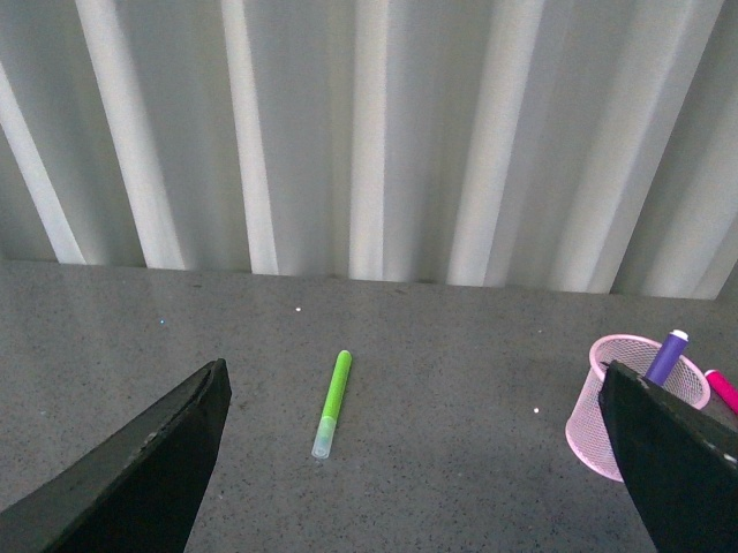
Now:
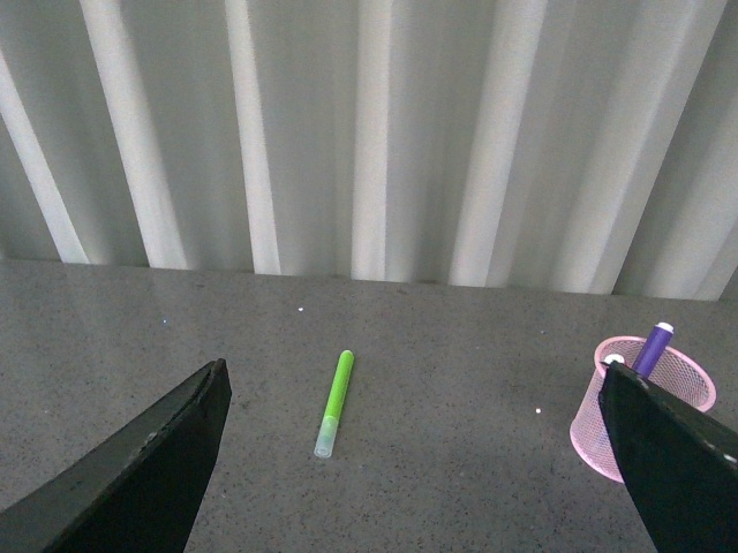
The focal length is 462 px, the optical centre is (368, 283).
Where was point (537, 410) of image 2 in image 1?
[536, 410]
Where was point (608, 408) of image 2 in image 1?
on the gripper
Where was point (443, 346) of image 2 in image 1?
[441, 345]
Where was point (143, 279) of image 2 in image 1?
[140, 279]
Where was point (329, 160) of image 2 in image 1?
[326, 160]
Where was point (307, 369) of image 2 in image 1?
[305, 369]
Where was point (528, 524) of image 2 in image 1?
[526, 524]
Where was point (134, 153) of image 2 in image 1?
[130, 153]
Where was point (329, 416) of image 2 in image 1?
[326, 416]
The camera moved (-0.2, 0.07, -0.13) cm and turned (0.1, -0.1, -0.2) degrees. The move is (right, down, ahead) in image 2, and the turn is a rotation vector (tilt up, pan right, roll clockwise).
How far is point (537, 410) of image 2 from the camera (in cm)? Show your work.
Match in image 1: (536, 410)
Lens distortion: small
Without the rotation = (536, 410) rotated by (-0.1, 0.1, 0.2) degrees = (537, 412)
Parallax in y = 412 - 410 = 2 px, too small to triangulate
Estimated depth ≈ 46.8 cm
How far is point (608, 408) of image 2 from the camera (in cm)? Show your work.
Match in image 1: it moves with the camera, so can't triangulate
Estimated depth ≈ 9.7 cm
